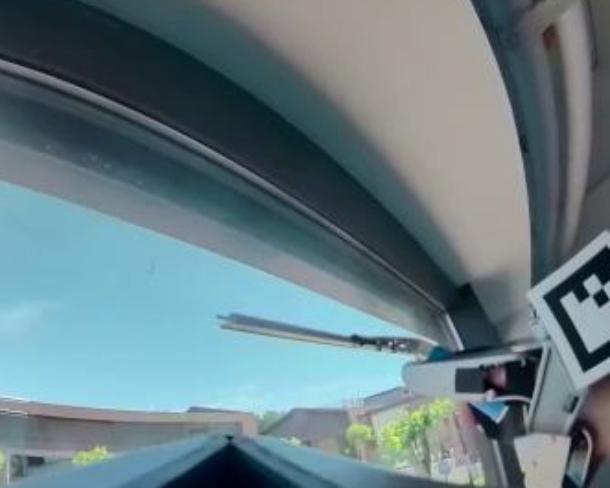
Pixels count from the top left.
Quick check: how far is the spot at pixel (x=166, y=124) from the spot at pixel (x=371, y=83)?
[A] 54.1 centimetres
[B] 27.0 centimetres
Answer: [B] 27.0 centimetres
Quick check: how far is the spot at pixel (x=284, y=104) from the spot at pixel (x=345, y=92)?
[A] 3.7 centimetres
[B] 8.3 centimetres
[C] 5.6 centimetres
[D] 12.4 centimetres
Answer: [B] 8.3 centimetres
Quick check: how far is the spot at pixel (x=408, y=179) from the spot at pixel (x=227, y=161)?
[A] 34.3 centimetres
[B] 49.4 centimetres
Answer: [A] 34.3 centimetres
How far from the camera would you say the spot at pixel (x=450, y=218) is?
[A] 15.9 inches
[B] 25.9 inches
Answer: [B] 25.9 inches
